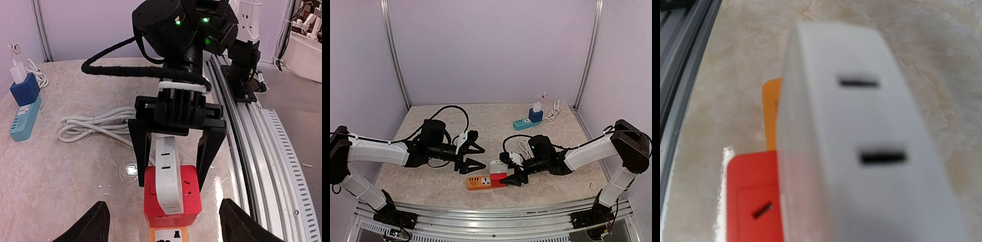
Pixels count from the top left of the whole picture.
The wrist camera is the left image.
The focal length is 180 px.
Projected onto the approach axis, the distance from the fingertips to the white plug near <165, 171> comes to 3.8 centimetres.
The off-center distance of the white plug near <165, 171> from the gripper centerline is 0.2 centimetres to the right.
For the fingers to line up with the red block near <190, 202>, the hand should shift 2.8 centimetres to the right.
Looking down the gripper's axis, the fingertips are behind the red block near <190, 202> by 5.1 centimetres.
